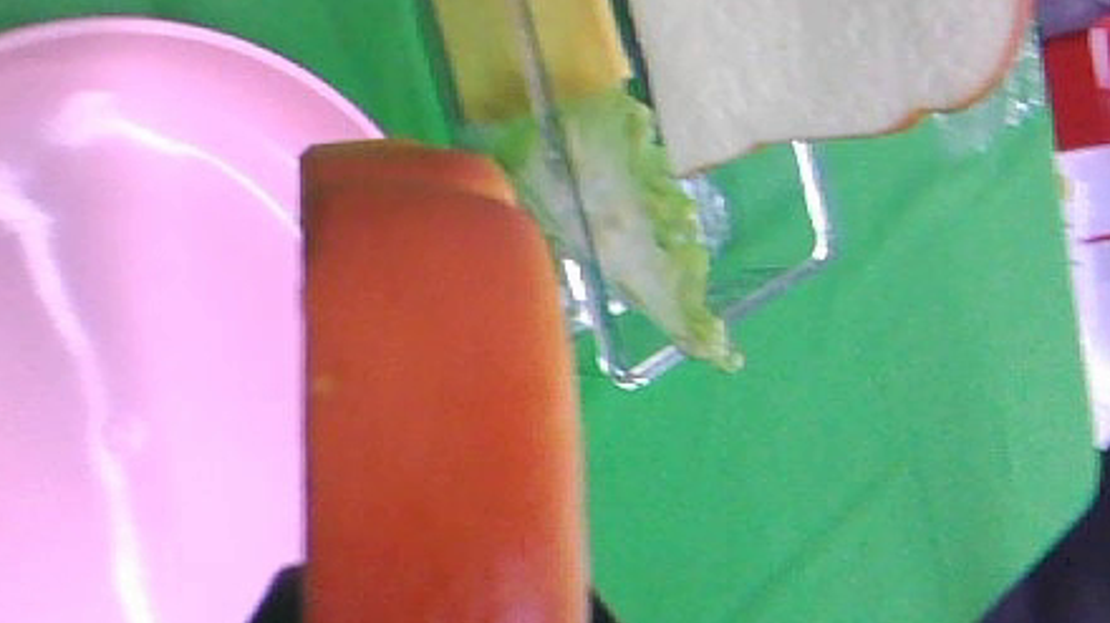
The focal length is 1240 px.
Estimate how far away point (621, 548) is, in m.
0.456
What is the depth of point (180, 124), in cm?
32.9
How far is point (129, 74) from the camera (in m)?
0.313
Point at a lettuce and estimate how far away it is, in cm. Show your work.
Pixel: (652, 248)
Edges: (557, 107), (677, 346)
Apparent size = sqrt((677 - 557)**2 + (346 - 107)**2) = 267 px
Actual size ~ 7.9 cm
Depth = focal length * actual size / apparent size = 1240 * 7.9 / 267 = 36.7 cm
